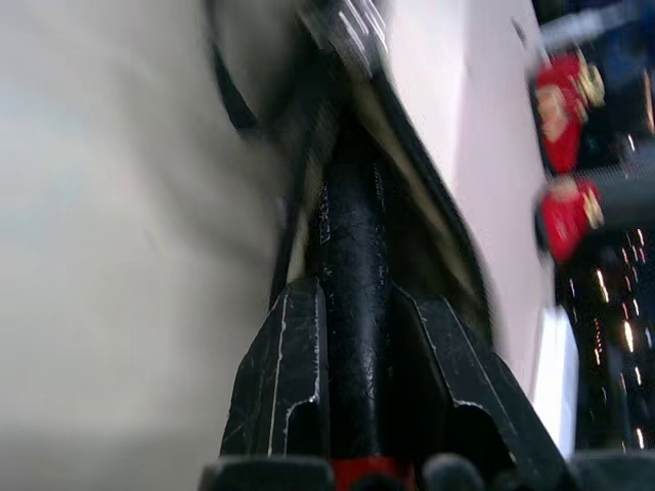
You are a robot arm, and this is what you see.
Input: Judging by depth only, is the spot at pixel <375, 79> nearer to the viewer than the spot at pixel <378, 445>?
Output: no
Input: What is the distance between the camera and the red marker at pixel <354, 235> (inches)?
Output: 3.8
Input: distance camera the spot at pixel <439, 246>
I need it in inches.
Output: 4.4
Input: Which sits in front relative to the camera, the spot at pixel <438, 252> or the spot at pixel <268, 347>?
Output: spot at pixel <268, 347>
